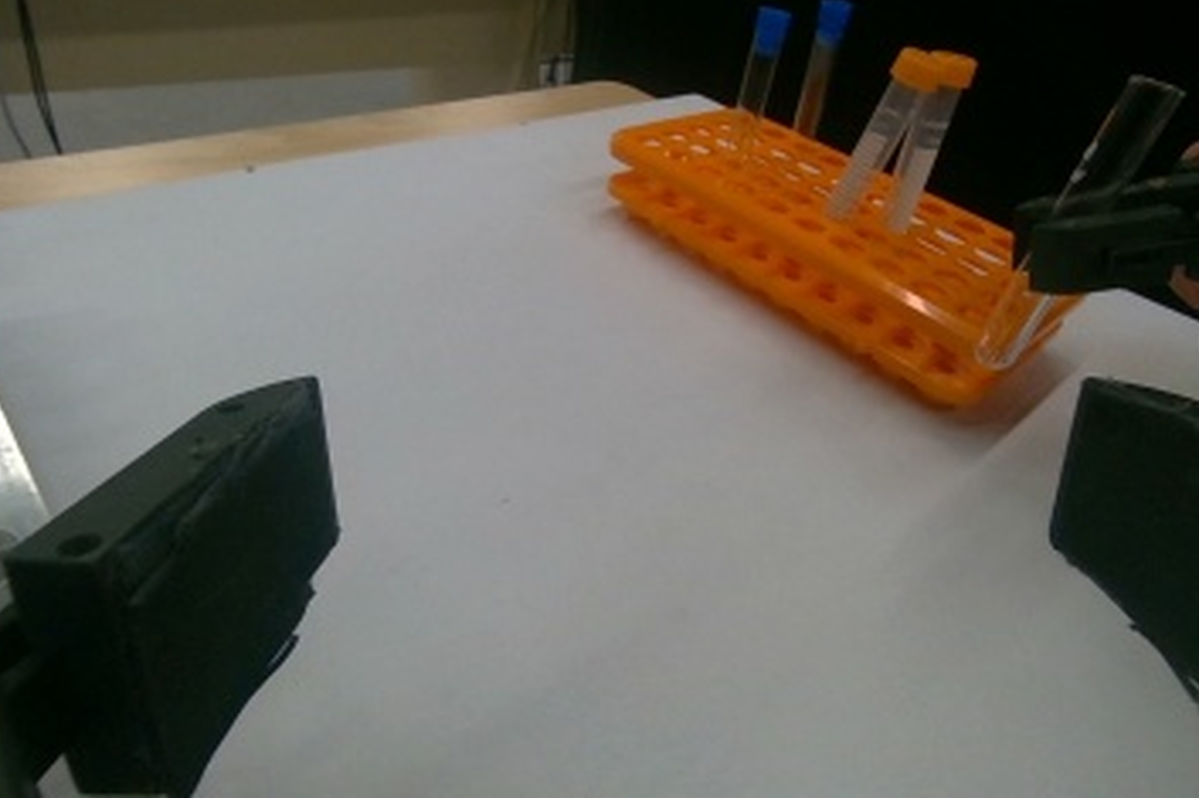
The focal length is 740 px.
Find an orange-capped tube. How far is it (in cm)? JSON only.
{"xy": [911, 86], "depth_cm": 32.3}
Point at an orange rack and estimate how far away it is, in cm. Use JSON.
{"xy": [728, 185], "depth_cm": 39.2}
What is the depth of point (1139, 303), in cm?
46.1
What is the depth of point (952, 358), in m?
0.335
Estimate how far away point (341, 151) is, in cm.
50.6
